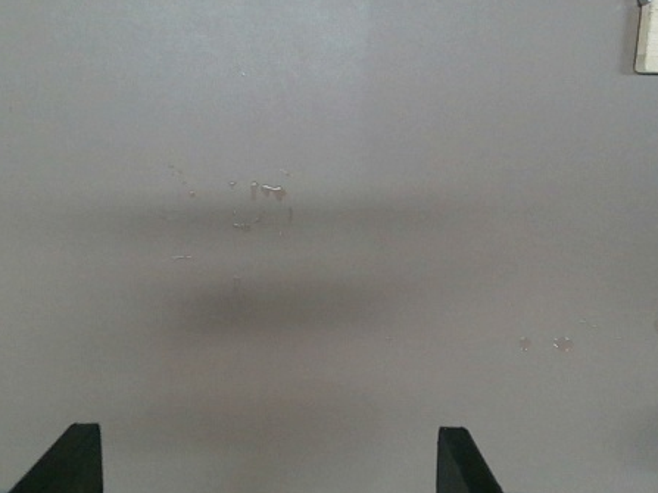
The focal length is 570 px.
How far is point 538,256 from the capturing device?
0.572m

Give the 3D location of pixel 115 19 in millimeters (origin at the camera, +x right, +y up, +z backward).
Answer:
(-185, 196, -477)

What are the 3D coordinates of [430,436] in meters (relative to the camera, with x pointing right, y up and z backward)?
(0.106, -0.200, -0.612)

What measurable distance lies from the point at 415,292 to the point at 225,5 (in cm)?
32.0

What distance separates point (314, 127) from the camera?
51.8 centimetres

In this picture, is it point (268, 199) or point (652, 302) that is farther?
point (652, 302)

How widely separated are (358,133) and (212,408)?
0.310 metres

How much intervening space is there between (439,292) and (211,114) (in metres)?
0.278

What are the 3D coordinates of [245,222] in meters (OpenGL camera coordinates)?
(-0.079, 0.022, -0.535)

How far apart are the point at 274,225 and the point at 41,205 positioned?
21.5 centimetres

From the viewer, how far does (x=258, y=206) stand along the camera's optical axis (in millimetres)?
532

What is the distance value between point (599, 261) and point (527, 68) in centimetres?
20.7

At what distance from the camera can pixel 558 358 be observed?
60.3 cm

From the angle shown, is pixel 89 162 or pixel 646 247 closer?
pixel 89 162

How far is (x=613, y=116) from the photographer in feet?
1.776

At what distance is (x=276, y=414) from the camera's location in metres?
0.589

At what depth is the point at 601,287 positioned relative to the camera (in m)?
0.587

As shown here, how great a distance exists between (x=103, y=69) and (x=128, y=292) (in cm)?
20.6

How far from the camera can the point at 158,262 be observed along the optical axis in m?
0.537

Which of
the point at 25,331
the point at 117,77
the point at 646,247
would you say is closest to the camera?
the point at 117,77

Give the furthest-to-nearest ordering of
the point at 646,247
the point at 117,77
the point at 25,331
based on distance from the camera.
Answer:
the point at 646,247
the point at 25,331
the point at 117,77

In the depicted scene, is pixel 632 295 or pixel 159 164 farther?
pixel 632 295

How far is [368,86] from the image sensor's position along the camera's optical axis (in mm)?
513
